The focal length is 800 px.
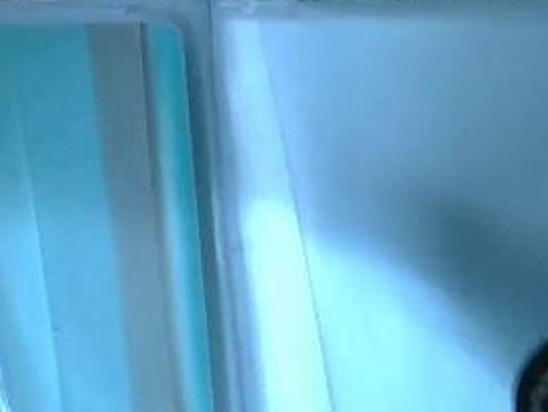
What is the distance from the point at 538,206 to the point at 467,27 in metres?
0.023

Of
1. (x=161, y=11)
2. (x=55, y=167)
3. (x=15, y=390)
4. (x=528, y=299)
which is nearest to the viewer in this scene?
(x=528, y=299)

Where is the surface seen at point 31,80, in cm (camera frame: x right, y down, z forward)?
(-4.3, -2.2, 13.8)

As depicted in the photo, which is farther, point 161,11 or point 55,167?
point 55,167

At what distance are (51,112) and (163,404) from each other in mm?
58

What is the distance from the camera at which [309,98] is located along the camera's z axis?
0.115 metres

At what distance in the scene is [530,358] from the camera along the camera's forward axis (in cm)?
9.1

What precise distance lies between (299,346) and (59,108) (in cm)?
5.8

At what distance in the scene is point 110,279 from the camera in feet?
0.482

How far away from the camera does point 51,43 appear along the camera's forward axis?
5.27 inches

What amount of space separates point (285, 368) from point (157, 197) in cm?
3.6

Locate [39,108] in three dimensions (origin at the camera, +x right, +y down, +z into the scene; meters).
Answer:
(-0.042, -0.017, 0.140)

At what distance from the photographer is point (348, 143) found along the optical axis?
0.114 m

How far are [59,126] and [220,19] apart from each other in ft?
0.125

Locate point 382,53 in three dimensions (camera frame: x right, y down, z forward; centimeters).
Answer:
(1.4, -2.0, 10.7)

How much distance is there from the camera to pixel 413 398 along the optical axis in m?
0.119

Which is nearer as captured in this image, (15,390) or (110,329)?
(110,329)

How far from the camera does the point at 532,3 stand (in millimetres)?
95

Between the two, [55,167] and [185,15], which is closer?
[185,15]

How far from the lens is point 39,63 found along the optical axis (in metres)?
0.137

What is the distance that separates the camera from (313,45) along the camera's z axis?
113mm

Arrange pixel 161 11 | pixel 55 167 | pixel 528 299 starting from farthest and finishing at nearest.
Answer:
pixel 55 167
pixel 161 11
pixel 528 299
